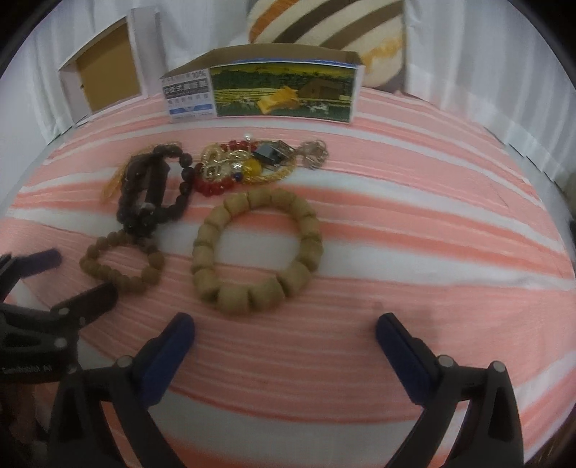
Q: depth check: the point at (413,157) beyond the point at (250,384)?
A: yep
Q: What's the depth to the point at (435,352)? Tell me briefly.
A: It's 0.095 meters away.
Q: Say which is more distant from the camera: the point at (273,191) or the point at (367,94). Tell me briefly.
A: The point at (367,94) is deeper.
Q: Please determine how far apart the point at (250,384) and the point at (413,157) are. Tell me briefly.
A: The distance is about 0.269 meters.
